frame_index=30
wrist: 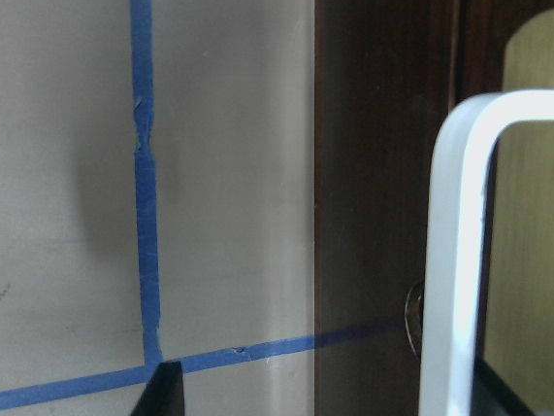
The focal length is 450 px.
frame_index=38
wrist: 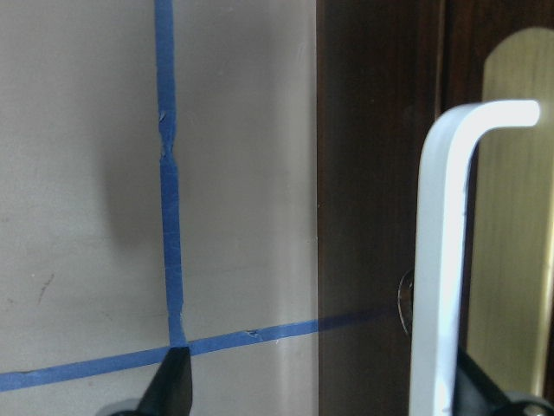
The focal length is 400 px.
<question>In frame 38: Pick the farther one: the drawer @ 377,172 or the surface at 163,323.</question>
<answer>The surface at 163,323</answer>
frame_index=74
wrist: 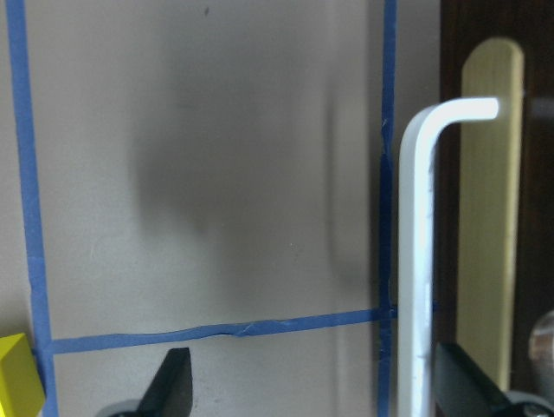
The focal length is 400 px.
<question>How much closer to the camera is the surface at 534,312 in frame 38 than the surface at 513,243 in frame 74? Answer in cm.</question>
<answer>5.8 centimetres</answer>
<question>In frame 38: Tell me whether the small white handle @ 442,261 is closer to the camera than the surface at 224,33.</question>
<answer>Yep</answer>
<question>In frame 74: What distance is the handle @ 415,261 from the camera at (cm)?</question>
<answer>19.3 centimetres</answer>
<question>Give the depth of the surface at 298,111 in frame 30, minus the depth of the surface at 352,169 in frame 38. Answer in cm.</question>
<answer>3.5 centimetres</answer>
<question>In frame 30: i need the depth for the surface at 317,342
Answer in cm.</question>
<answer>28.0 centimetres</answer>
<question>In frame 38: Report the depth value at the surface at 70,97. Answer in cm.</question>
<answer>21.4 centimetres</answer>
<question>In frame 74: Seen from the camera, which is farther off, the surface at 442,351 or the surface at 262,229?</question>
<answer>The surface at 262,229</answer>
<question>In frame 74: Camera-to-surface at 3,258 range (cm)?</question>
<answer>24.8 centimetres</answer>
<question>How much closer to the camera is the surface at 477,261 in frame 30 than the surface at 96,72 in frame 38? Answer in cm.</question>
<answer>8.8 centimetres</answer>
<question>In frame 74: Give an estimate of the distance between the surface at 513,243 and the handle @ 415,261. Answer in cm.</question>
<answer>4.3 centimetres</answer>
